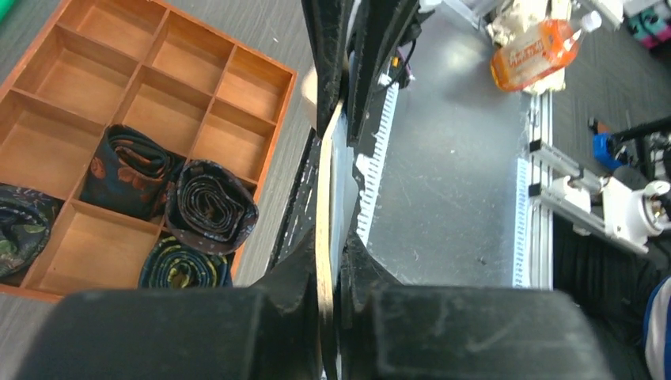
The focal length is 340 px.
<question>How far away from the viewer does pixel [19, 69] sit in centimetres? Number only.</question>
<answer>32.4</answer>
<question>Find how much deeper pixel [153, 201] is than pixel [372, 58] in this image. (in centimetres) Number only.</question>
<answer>23.3</answer>
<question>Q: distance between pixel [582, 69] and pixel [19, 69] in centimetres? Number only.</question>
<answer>381.8</answer>
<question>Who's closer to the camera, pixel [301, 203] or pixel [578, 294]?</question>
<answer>pixel [301, 203]</answer>
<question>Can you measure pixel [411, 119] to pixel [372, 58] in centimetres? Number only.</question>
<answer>53.0</answer>
